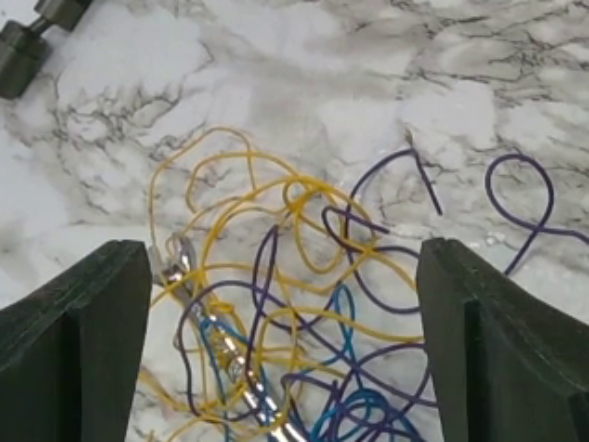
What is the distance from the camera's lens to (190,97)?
1.225 ft

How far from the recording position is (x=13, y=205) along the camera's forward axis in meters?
0.414

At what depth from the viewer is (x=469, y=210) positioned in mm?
290

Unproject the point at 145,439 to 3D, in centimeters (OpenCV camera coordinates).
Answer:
(-6.6, 9.6, 33.3)

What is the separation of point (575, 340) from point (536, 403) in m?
0.015

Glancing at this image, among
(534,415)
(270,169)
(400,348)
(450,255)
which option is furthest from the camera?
(270,169)

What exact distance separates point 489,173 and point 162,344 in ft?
0.545

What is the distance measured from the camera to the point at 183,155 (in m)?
0.366

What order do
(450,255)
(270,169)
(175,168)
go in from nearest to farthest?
(450,255) → (270,169) → (175,168)

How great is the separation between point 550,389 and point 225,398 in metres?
0.255

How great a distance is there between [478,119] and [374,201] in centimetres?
5.5

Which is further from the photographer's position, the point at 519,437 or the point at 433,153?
the point at 433,153

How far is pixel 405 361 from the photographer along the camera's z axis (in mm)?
286

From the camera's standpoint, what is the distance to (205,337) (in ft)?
1.077

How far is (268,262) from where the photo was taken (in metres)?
0.326

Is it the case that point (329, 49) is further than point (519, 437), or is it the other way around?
point (329, 49)

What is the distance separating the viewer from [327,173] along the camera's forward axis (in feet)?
1.063

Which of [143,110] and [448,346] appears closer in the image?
[448,346]

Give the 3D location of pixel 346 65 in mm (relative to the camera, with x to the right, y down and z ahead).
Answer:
(24, -72, 334)

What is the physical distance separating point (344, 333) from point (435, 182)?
0.072 metres

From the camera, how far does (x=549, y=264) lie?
0.270m

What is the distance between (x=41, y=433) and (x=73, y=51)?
14.45 inches

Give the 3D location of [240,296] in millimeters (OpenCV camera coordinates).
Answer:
(-24, 33, 329)
